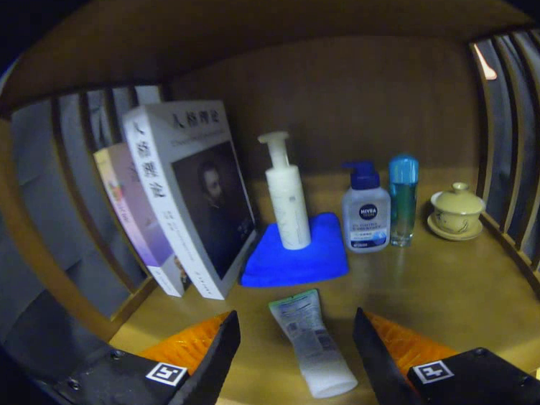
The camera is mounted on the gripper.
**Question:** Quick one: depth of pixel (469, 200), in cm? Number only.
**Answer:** 24.2

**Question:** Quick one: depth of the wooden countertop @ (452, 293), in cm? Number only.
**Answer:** 18.6

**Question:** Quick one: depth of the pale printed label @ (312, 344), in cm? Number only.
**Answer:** 16.0

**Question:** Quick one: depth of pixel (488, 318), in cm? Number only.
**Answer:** 13.1

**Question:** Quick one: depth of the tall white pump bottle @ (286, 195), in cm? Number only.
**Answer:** 29.7

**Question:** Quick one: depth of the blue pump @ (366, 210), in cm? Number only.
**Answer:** 27.1

